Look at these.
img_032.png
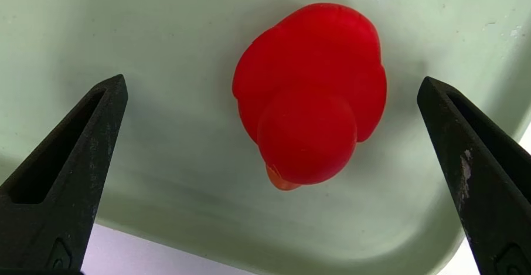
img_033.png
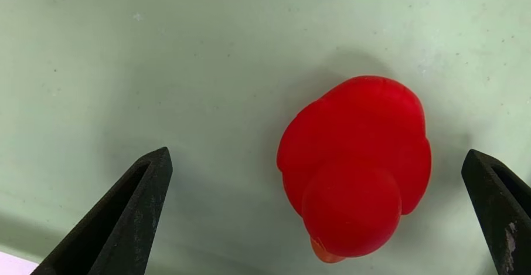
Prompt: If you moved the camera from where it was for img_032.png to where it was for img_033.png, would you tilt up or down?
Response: Up

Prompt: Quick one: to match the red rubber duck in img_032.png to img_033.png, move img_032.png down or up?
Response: Down

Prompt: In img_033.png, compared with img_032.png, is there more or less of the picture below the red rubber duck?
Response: Less

